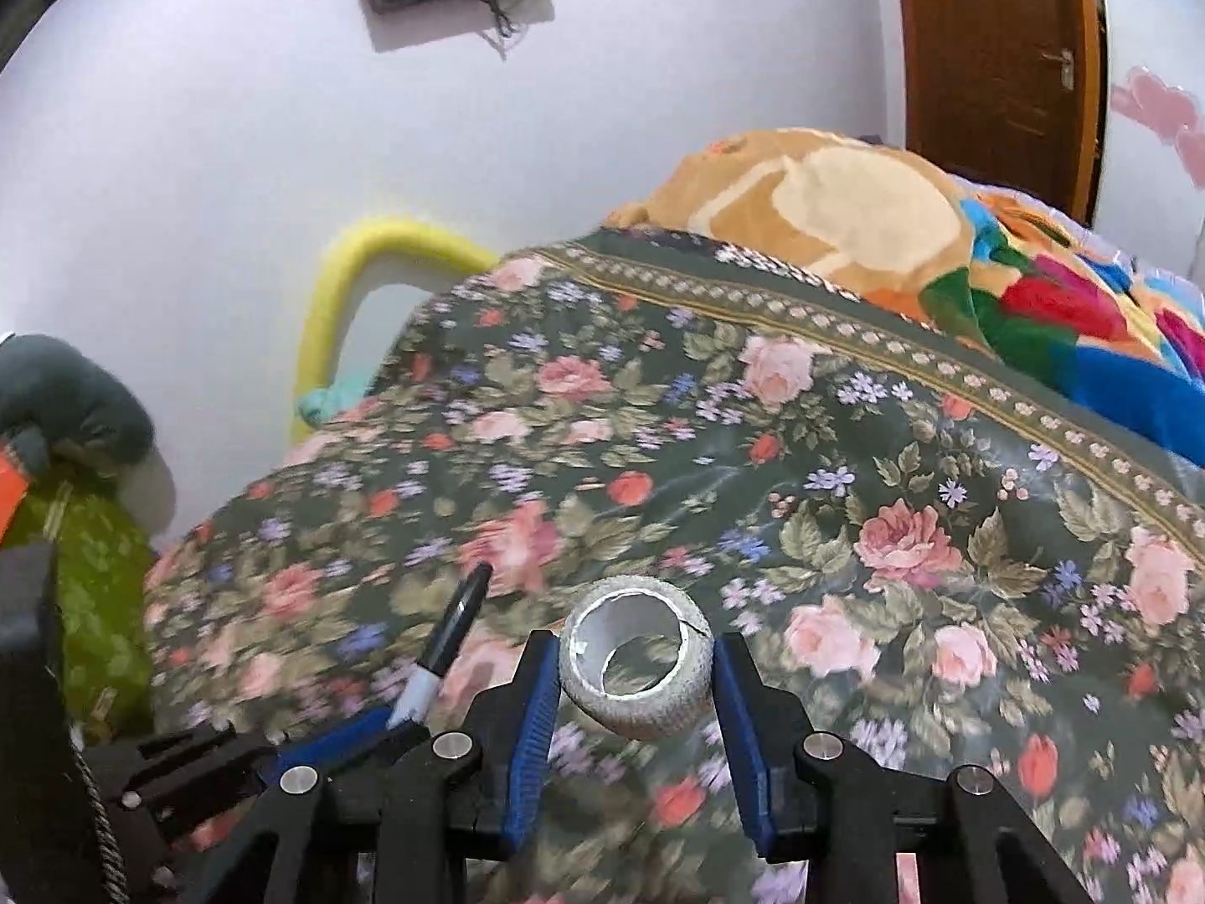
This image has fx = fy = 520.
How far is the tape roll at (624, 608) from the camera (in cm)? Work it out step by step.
Physical size: about 3.9 cm
Opposite edges: (631, 737), (640, 576)
Size in the image = sqrt((640 - 631)^2 + (737 - 576)^2) = 161 px
Distance from the camera = focal length * physical size / size in the image = 520 * 3.9 / 161 = 12.6 cm
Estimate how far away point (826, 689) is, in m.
0.216
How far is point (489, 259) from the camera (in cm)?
94.8
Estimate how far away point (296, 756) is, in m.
0.130
